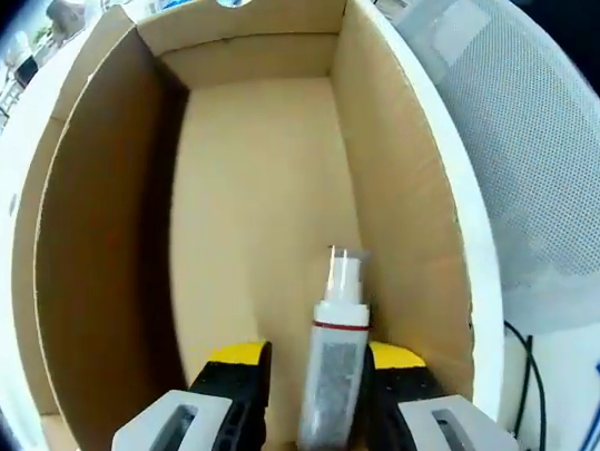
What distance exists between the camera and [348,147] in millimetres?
153

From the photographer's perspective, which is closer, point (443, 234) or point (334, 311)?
point (443, 234)

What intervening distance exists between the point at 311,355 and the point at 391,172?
0.091 meters

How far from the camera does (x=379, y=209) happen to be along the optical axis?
0.380 ft

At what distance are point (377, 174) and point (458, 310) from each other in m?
0.077

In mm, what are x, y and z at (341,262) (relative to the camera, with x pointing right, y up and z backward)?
(19, -17, -107)

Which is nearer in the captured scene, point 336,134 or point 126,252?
point 126,252

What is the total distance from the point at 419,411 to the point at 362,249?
103 mm

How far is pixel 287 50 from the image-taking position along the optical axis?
0.151 metres

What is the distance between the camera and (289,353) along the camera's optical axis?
125 millimetres

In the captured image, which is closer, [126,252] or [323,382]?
[323,382]

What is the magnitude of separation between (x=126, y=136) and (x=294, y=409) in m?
0.202

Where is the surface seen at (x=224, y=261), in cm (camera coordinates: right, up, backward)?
(-4.6, -2.1, -13.7)

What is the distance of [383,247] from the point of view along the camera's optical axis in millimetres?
113

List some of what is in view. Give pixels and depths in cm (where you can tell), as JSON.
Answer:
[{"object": "small white spray bottle", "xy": [328, 371], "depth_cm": 8.9}, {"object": "open cardboard shoe box", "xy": [262, 198], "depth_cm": 14.8}, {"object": "grey mesh chair", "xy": [540, 165]}]

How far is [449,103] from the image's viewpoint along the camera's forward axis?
0.221m

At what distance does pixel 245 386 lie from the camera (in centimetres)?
6.6

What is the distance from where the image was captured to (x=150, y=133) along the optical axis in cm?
14.1
